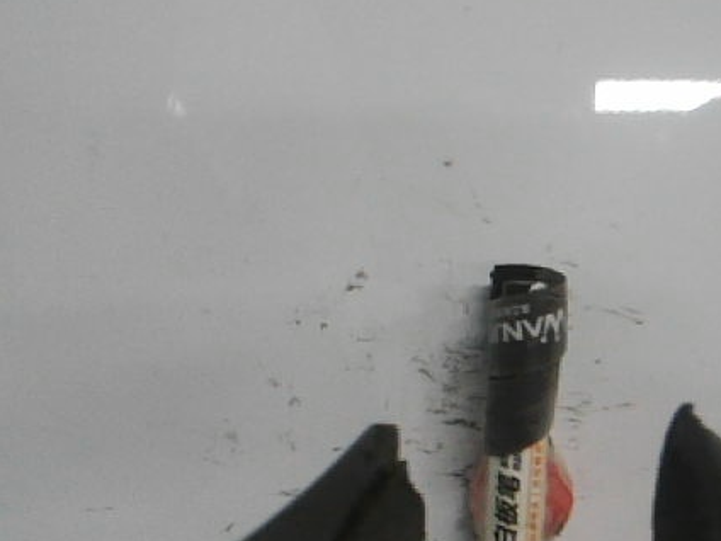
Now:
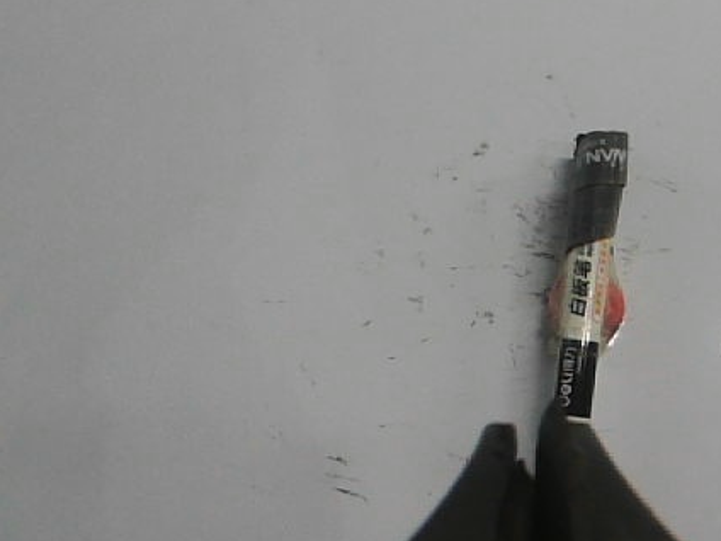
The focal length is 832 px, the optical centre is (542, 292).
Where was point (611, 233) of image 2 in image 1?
[546, 429]
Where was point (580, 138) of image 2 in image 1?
[497, 281]
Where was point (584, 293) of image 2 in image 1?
[512, 520]
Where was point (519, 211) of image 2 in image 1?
[421, 366]
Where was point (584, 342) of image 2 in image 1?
out of view
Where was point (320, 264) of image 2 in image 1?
[152, 456]
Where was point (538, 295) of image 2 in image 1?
[456, 475]
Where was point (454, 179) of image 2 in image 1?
[324, 327]
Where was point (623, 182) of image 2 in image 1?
[560, 355]
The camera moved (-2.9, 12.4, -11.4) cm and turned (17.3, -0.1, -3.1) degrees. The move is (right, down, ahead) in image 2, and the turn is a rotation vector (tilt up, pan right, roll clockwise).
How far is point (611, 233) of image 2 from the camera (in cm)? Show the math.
Same point in image 1: (546, 429)
Lens distortion: small
With the camera's turn undone = (546, 429) rotated by (-17.3, 0.1, 3.1) degrees = (532, 709)
Shift in y = 709 - 233 = 476 px
Pixels from centre = 709 - 292 = 417 px
Depth = (focal length * move down - pixels from centre * move ahead) / shift = (832 * 12.4 - 417 * (-11.4)) / 476 = (10316.8 - (-4753.8)) / 476 = 15070.6 / 476 = 31.7 cm
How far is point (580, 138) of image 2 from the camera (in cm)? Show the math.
Same point in image 1: (497, 281)
Lens distortion: small
With the camera's turn undone = (497, 281) rotated by (-17.3, 0.1, 3.1) degrees = (490, 536)
Shift in y = 536 - 138 = 398 px
Pixels from centre = 536 - 292 = 244 px
Depth = (focal length * move down - pixels from centre * move ahead) / shift = (832 * 12.4 - 244 * (-11.4)) / 398 = (10316.8 - (-2781.6)) / 398 = 13098.4 / 398 = 32.9 cm
